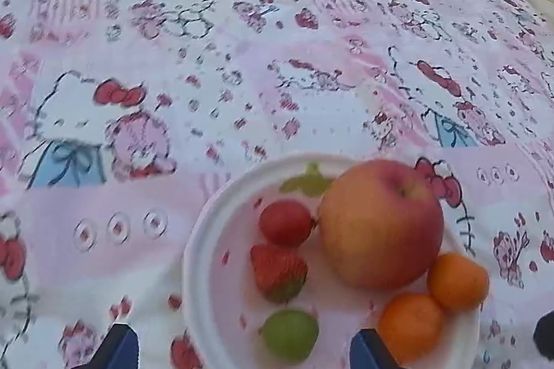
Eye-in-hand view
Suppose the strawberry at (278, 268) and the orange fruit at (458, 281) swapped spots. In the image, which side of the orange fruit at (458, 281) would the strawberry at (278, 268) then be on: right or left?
right
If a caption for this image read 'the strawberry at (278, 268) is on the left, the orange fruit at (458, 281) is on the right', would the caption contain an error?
no
